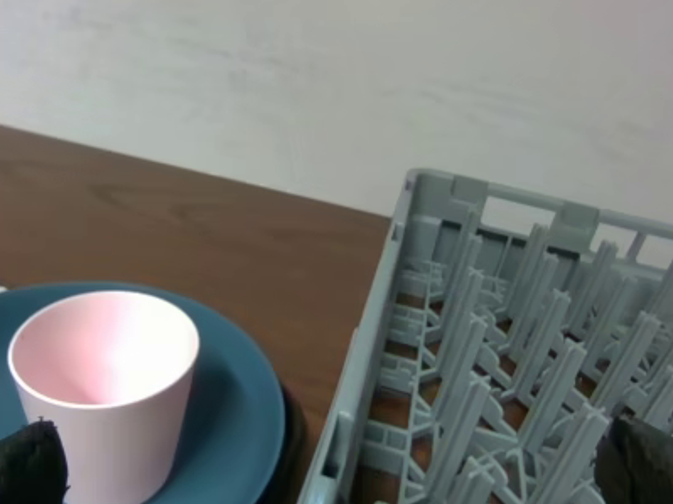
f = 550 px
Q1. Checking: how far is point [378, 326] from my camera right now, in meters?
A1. 0.260 meters

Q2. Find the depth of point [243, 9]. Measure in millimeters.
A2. 555 millimeters

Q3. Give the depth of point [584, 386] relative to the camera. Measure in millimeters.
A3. 406 millimeters

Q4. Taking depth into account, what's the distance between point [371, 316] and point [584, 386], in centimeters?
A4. 22.9 centimeters

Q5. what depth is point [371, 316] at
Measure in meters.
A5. 0.265 meters

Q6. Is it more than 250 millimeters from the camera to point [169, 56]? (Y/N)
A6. Y

